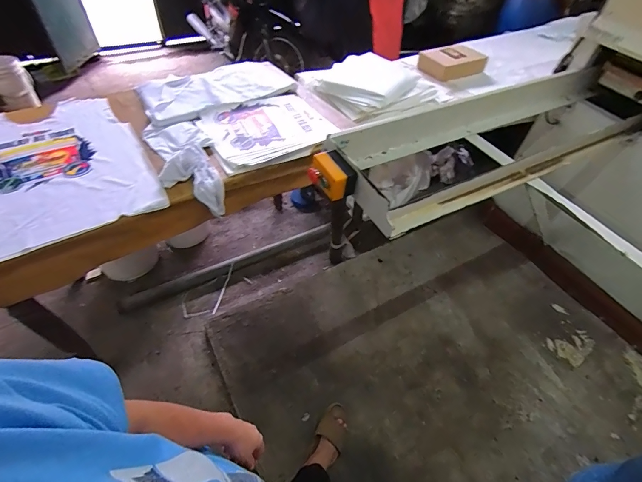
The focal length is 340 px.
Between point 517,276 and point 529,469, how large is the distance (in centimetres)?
83.9

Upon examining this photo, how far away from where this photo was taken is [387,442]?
1.178 metres

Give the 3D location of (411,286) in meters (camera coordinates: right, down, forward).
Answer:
(0.425, 0.215, 1.587)

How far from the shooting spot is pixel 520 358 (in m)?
1.394

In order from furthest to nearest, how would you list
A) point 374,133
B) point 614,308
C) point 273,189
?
point 614,308
point 273,189
point 374,133

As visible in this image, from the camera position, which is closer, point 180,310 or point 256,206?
point 180,310

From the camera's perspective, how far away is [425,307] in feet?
5.026

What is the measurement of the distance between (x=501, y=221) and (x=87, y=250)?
5.855ft

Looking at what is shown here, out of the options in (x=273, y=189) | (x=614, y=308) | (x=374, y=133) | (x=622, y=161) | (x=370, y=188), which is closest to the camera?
(x=370, y=188)

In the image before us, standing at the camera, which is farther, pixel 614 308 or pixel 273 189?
pixel 614 308

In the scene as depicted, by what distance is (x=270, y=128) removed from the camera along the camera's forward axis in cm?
115.0

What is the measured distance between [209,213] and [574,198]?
144.6 centimetres

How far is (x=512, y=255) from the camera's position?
174.8 centimetres

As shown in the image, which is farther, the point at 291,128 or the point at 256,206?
the point at 256,206

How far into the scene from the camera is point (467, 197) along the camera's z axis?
910mm

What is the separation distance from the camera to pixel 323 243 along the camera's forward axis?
177.4 cm

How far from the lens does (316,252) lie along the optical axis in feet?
5.779

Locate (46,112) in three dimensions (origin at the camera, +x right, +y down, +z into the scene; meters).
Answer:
(-0.959, -0.450, 1.177)

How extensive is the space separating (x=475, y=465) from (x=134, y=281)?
1.631 m

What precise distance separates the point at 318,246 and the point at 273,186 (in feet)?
2.378

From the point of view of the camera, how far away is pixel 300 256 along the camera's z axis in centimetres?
174.3

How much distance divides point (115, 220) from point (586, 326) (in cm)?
187.2

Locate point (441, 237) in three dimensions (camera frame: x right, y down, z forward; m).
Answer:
(0.609, -0.018, 1.718)
